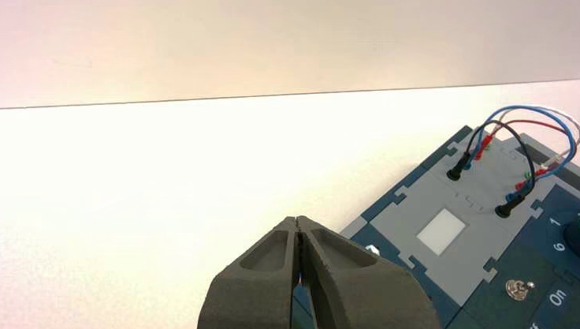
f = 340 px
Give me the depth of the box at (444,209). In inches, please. 13.4in
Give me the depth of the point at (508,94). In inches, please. 24.3in
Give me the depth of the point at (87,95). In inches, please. 19.0in
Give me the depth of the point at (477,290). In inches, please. 11.4in
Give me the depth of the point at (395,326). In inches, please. 2.8in
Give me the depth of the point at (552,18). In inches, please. 21.2in
